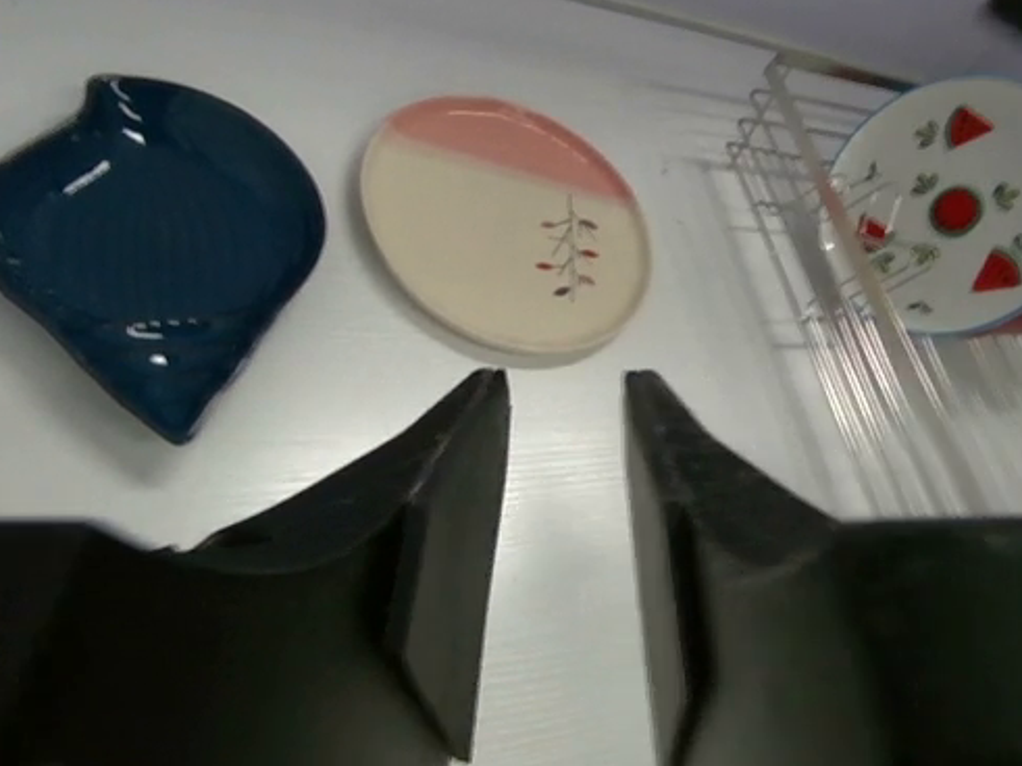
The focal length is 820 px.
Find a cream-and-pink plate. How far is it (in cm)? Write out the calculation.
Position in the image: (504, 225)
Endpoints: (376, 131), (628, 319)
Span in the image = sqrt((628 - 376)^2 + (319 - 131)^2) = 314 px
True span: about 20.4 cm
Depth = focal length * true span / span in the image = 820 * 20.4 / 314 = 53.3 cm
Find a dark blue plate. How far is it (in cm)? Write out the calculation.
Position in the image: (142, 242)
Endpoints: (52, 132), (265, 332)
Span in the image = sqrt((265 - 52)^2 + (332 - 132)^2) = 292 px
True span: about 14.5 cm
Depth = focal length * true span / span in the image = 820 * 14.5 / 292 = 40.7 cm
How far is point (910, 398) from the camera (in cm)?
61.7
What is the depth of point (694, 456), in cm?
9.9
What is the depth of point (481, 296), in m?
0.495
